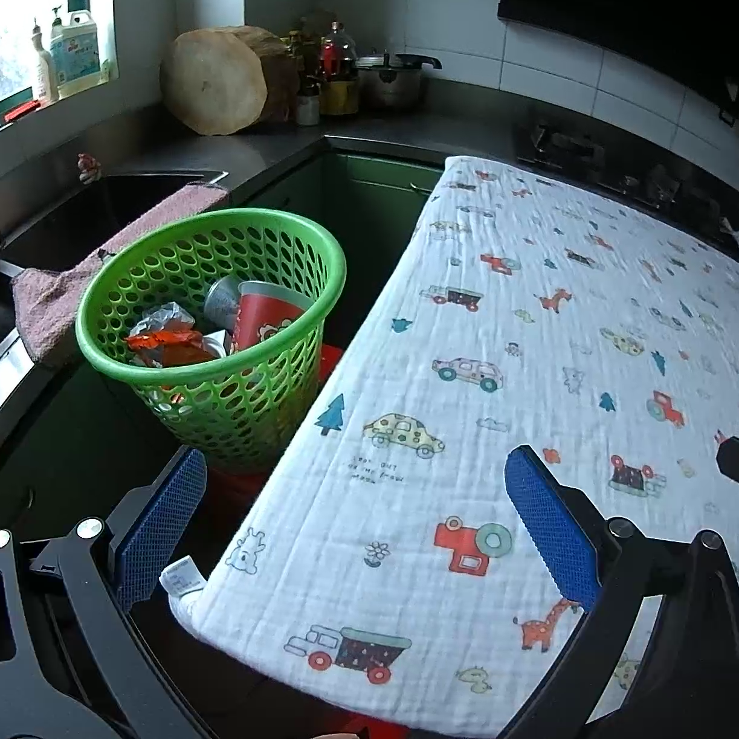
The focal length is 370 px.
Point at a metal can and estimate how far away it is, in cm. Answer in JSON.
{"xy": [223, 301], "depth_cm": 41.3}
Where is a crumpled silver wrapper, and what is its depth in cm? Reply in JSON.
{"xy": [165, 319], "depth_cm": 36.3}
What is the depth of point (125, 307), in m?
0.364
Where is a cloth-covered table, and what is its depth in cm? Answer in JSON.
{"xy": [564, 346], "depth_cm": 28.8}
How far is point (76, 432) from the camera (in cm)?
33.6
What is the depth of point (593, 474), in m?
0.205
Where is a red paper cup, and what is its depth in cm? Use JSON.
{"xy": [265, 322], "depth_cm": 33.9}
